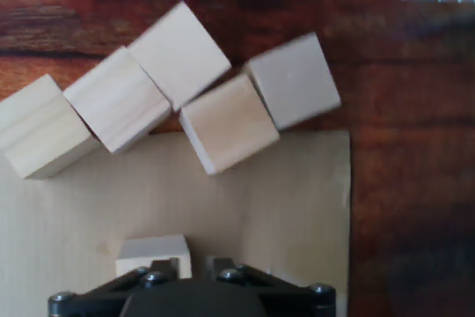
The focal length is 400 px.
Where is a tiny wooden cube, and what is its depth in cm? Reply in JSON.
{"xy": [33, 123], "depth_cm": 30.2}
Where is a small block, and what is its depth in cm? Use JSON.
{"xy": [229, 128], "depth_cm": 31.9}
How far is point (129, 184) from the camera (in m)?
0.371
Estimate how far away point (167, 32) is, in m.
0.313
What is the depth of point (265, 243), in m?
0.388
